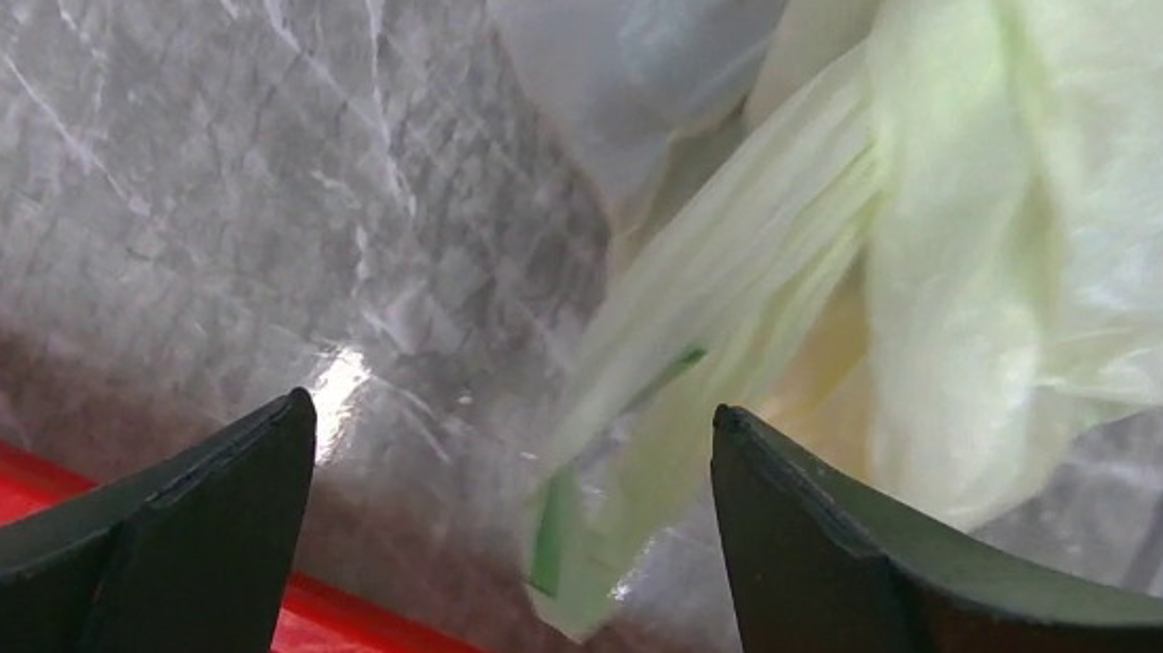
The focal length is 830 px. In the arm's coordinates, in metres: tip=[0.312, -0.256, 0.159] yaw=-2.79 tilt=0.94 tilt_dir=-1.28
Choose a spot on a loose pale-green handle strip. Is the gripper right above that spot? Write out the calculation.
Loose pale-green handle strip: at (686, 362)
Where the gripper would land: (495, 396)
Gap right in the picture ≈ 0.036 m
Gap up in the picture ≈ 0.011 m
Picture right, in the arm's axes = (cos(yaw), sin(yaw)) = (cos(-2.79), sin(-2.79)) = (-0.939, -0.344)
Picture up, in the arm's axes = (-sin(yaw), cos(yaw)) = (0.344, -0.939)
Move = gap right · picture right + gap up · picture up = 0.036 · (-0.939, -0.344) + 0.011 · (0.344, -0.939) = (-0.030, -0.023) m
Goal = tip + move = (0.312, -0.256) + (-0.030, -0.023) = (0.282, -0.279) m
Distance to move = √((-0.030)² + (-0.023)²) = 0.038 m
Lined up (within 0.02 m)? 0.038 ≥ 0.02, so no
